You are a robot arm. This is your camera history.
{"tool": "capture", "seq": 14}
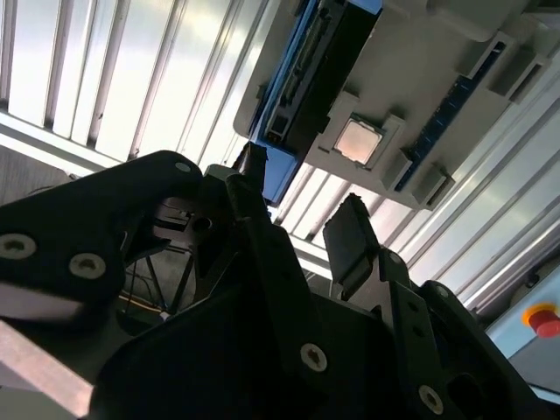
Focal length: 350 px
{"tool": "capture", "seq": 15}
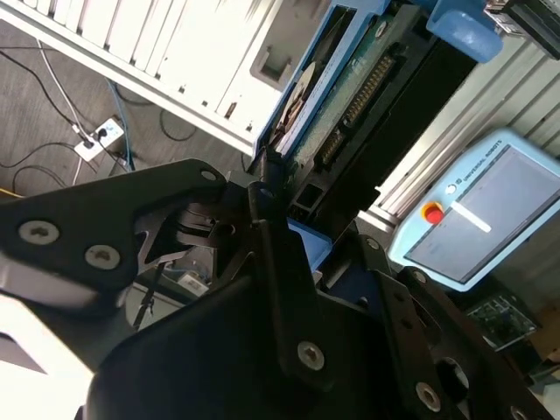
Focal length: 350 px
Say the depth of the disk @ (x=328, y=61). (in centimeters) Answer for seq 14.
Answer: 14.3 centimeters
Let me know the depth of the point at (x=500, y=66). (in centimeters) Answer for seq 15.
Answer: 51.6 centimeters
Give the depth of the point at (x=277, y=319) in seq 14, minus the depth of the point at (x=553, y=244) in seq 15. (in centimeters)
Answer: -165.6 centimeters
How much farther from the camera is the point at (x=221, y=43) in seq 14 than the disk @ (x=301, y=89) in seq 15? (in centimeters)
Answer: 11.1 centimeters
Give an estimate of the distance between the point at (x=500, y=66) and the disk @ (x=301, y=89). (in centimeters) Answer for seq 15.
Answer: 49.6 centimeters
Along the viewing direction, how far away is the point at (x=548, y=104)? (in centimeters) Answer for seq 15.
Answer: 54.5 centimeters
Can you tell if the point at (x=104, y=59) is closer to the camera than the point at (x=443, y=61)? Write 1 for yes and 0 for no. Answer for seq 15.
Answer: 0
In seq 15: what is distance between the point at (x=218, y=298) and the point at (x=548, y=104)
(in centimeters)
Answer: 67.1 centimeters
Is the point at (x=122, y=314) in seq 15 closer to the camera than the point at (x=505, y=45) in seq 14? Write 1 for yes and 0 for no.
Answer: 1
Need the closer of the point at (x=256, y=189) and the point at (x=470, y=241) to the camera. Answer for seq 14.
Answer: the point at (x=256, y=189)
